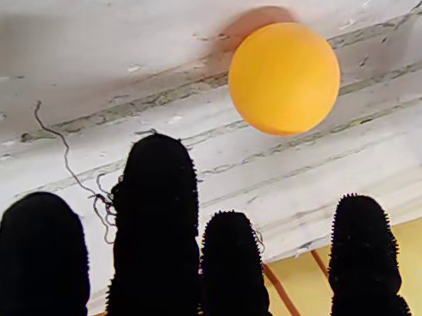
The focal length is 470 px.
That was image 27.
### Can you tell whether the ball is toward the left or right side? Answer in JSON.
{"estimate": "right"}

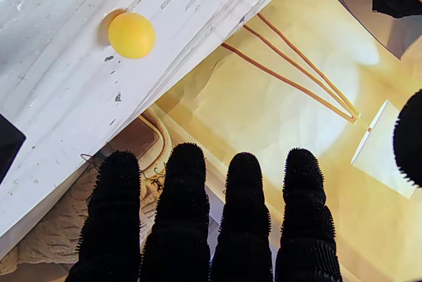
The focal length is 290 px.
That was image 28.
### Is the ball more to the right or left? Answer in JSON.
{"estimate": "left"}

